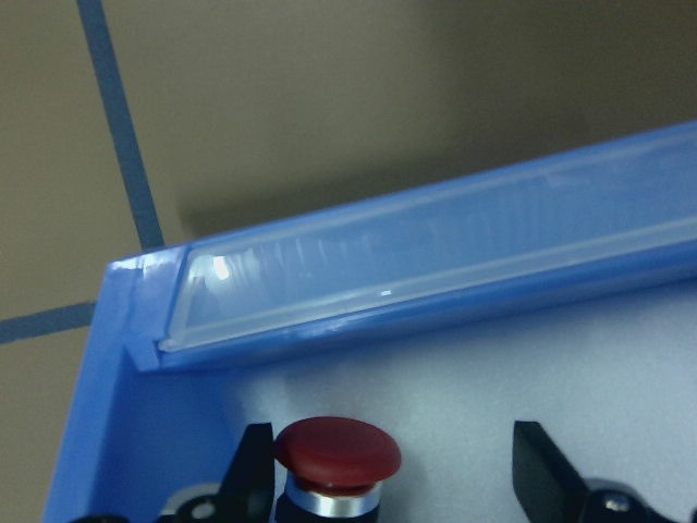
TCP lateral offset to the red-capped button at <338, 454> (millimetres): left 16
